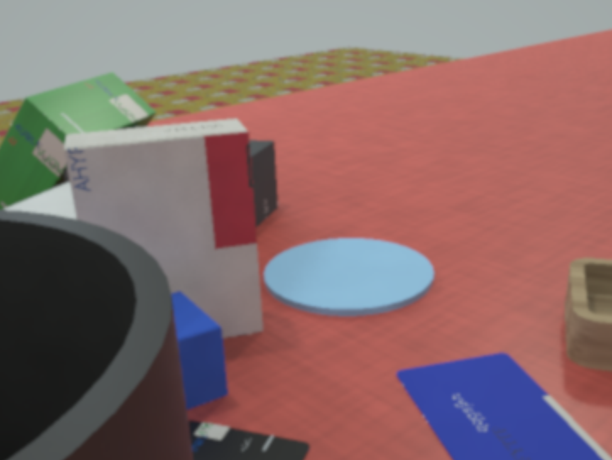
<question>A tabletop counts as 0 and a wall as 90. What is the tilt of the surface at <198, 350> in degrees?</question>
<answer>~90 degrees</answer>
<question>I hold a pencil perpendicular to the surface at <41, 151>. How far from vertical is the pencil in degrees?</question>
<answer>~90 degrees</answer>
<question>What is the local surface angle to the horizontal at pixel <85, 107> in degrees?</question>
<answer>~41 degrees</answer>
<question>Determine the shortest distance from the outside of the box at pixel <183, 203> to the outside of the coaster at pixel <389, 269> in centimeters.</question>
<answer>~1.6 centimetres</answer>
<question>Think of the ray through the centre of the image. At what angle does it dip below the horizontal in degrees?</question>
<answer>~21 degrees</answer>
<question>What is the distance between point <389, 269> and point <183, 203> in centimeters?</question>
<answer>~13.7 centimetres</answer>
